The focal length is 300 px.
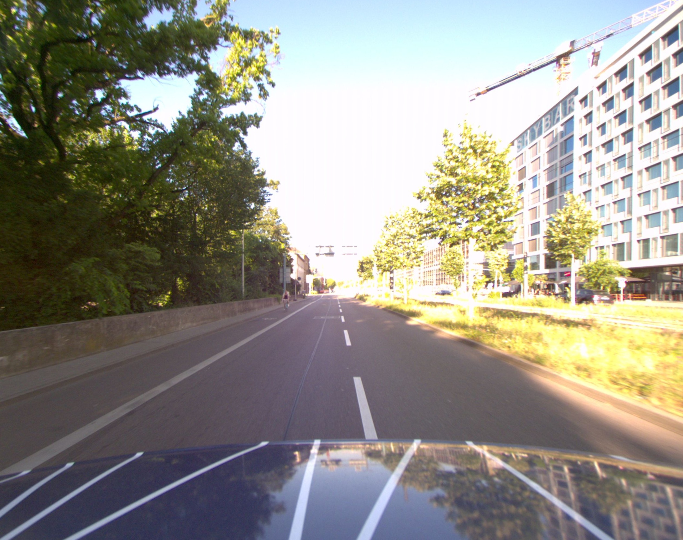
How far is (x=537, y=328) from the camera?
9.19 metres

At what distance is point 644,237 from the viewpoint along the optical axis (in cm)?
3879

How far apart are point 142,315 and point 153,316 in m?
1.71

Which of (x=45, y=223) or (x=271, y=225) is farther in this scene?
(x=271, y=225)

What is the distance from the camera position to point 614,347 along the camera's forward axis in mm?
6536

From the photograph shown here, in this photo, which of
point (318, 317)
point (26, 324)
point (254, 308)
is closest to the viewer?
point (26, 324)

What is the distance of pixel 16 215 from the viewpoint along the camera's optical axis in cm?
575

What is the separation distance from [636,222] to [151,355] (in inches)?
2082

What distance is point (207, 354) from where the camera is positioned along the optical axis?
752 centimetres

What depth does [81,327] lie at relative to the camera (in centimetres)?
633

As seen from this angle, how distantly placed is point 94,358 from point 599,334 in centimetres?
1255

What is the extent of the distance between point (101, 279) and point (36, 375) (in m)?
4.28

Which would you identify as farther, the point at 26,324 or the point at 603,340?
the point at 603,340

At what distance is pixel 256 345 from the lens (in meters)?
8.76

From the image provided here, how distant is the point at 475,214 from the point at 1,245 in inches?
501

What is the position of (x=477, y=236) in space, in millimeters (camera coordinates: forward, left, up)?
(11289, -4850, 1157)

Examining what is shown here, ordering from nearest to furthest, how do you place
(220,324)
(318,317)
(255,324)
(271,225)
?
(220,324)
(255,324)
(318,317)
(271,225)

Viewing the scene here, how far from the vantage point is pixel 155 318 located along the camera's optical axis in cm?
876

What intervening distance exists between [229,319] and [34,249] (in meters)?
9.16

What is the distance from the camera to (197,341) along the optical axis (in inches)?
372

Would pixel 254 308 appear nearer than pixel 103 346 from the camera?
No

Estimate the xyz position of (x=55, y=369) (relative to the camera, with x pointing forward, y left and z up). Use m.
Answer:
(5.36, 5.78, -2.00)

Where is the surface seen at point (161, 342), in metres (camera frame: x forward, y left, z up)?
(8.74, 5.69, -2.27)
